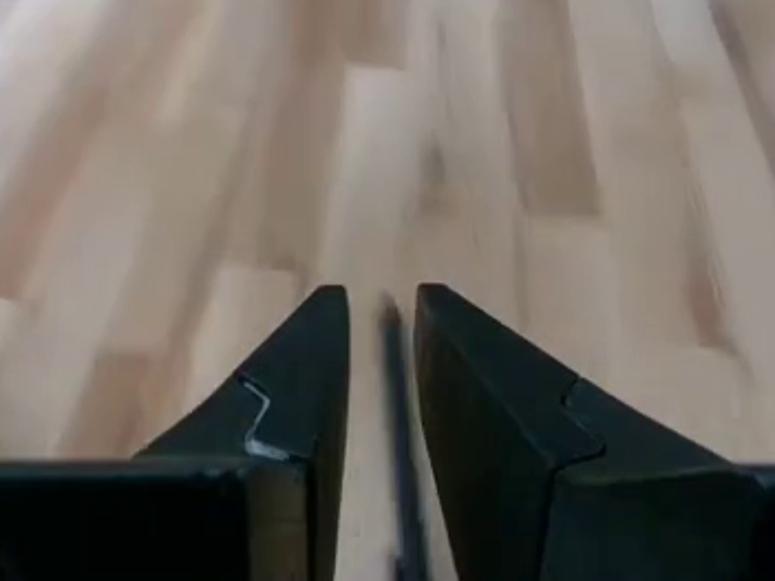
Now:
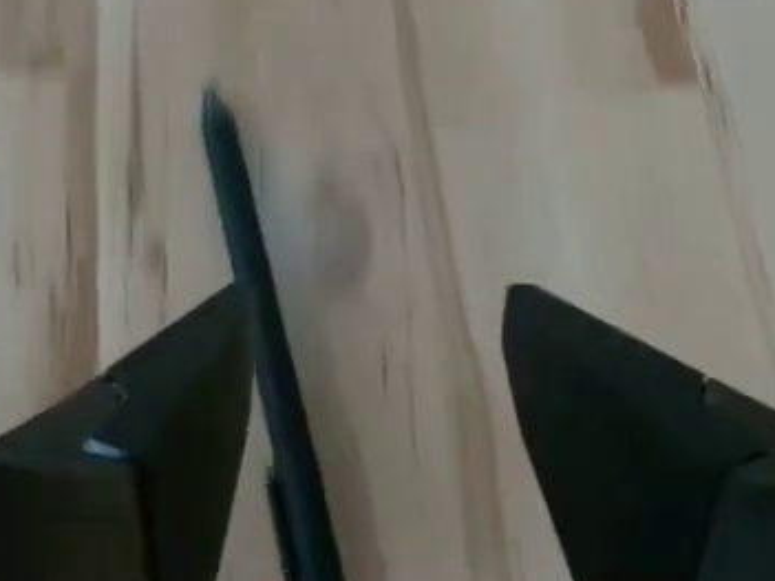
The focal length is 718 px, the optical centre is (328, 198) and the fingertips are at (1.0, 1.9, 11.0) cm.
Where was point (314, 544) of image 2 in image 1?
out of view
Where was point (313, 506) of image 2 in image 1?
out of view
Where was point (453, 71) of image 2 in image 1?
[555, 319]
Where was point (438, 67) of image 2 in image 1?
[544, 314]
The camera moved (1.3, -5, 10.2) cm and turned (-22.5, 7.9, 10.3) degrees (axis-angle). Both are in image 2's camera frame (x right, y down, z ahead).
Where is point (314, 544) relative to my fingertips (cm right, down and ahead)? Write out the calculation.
Match in image 1: out of view, so can't triangulate
Depth ≈ 16.8 cm
Right of the camera = (x - centre x) * depth / focal length = (314 - 328) * 16.8 / 718 = -0.3 cm
Down from the camera = (y - centre y) * depth / focal length = (544 - 198) * 16.8 / 718 = 8.1 cm
Offset = (right, down, depth) - fingertips = (-0.3, 8.1, 16.8) - (1.0, 1.9, 11.0) = (-1.3, 6.2, 5.8) cm
If I closed now, would that point be between the fingertips? no
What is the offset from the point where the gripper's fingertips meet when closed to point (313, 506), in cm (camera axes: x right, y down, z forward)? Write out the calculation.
Match in image 1: out of view, so can't triangulate
Depth ≈ 17.1 cm
Right of the camera = (x - centre x) * depth / focal length = (313 - 328) * 17.1 / 718 = -0.4 cm
Down from the camera = (y - centre y) * depth / focal length = (506 - 198) * 17.1 / 718 = 7.3 cm
Offset = (right, down, depth) - fingertips = (-0.4, 7.3, 17.1) - (1.0, 1.9, 11.0) = (-1.4, 5.4, 6.1) cm
If I closed now, would that point be between the fingertips? no
